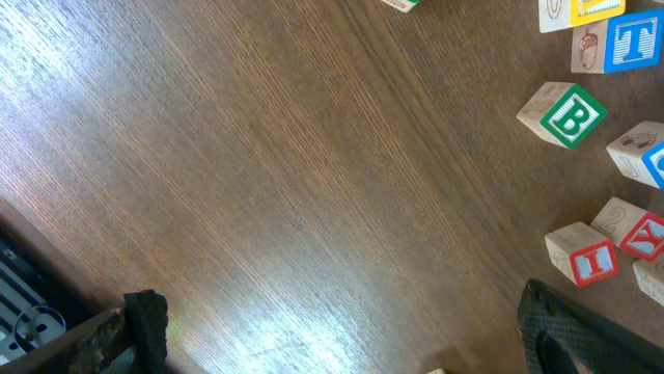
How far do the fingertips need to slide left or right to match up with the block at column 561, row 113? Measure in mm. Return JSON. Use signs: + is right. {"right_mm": 144}
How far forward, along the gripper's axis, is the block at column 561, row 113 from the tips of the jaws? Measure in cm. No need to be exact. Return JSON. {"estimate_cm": 14}
